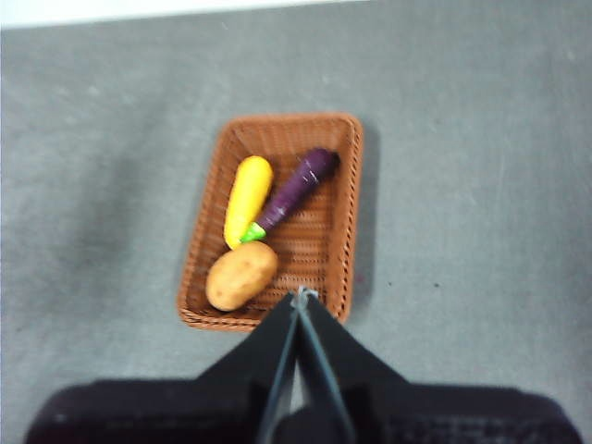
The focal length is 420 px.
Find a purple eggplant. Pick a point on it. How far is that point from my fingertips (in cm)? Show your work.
Where the fingertips would meet: pixel (302, 301), depth: about 13.4 cm
Purple eggplant: pixel (321, 161), depth: about 53.0 cm
Forward = object depth - fingertip depth = 53.0 - 13.4 = 39.6 cm
Right of the fingertips: about 2.3 cm
Down from the fingertips: about -10.2 cm
Distance = sqrt(forward^2 + right^2 + down^2) = sqrt(39.6^2 + 2.3^2 + (-10.2)^2) = 41.0 cm
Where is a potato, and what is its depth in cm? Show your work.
Location: (243, 272)
Opposite edges: (208, 298), (272, 250)
Size in pixels = sqrt((272 - 208)^2 + (298 - 250)^2) = 80 px
Real size: about 8.8 cm
Depth = focal length * real size / size in pixels = 420 * 8.8 / 80 = 46.2 cm
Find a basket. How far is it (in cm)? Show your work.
Location: (313, 242)
Opposite edges: (198, 215), (355, 226)
Size in pixels = sqrt((355 - 198)^2 + (226 - 215)^2) = 157 px
Real size: about 19.2 cm
Depth = focal length * real size / size in pixels = 420 * 19.2 / 157 = 51.4 cm
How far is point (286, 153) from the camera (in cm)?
59.0
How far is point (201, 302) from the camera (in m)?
0.475
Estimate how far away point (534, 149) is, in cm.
54.8
